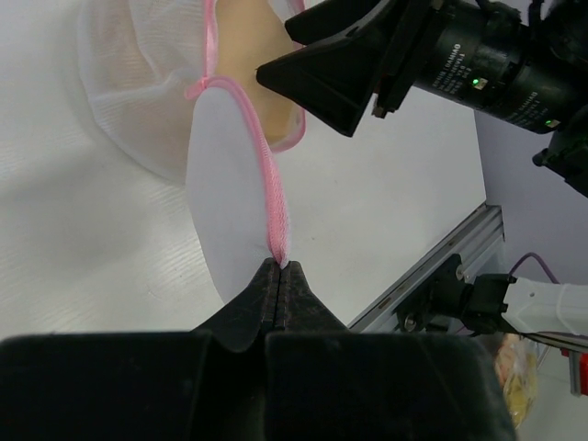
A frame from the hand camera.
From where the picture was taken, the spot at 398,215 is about 22.2 in away.
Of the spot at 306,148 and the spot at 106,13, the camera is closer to the spot at 106,13.
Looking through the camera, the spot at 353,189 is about 19.4 in away.
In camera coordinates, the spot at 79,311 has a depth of 11.6 in.
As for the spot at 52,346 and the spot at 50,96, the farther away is the spot at 50,96.
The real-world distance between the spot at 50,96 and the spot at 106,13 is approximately 3.1 in.
